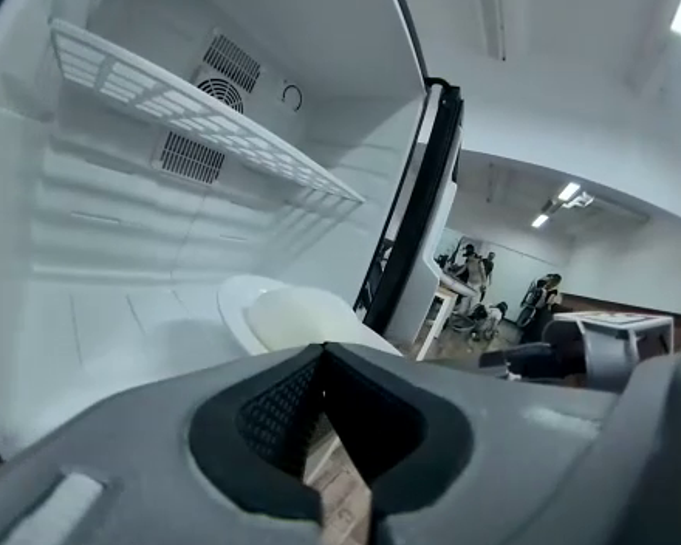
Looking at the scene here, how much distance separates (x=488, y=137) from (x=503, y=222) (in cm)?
309.4

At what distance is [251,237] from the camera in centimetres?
39.8

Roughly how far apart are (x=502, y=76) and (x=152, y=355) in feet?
10.818

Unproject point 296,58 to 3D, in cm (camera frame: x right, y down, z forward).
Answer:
(-6.4, -31.9, 25.7)

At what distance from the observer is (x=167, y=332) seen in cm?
20.6

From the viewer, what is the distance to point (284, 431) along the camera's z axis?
85 mm

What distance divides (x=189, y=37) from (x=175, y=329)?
1.122ft

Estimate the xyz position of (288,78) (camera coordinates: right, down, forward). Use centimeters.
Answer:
(-8.5, -32.0, 30.0)

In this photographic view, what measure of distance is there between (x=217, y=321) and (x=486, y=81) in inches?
124.60

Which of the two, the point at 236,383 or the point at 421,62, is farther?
the point at 421,62

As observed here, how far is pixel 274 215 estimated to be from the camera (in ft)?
1.336

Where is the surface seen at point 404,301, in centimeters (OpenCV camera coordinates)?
(10.1, 4.7, 37.0)

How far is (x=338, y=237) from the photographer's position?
0.358 metres

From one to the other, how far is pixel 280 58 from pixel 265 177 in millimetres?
199

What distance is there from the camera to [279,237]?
0.406 meters

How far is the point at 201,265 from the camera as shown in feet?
1.105

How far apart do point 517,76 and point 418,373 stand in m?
3.224

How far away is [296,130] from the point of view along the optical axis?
0.367 metres

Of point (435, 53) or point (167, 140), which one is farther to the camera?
point (435, 53)

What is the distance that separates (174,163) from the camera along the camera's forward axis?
9.25 inches

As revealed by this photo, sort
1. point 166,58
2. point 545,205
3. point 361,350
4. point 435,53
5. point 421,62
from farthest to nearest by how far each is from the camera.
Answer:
point 545,205
point 435,53
point 421,62
point 166,58
point 361,350

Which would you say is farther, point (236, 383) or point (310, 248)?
point (310, 248)

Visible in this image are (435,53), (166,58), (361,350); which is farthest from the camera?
(435,53)
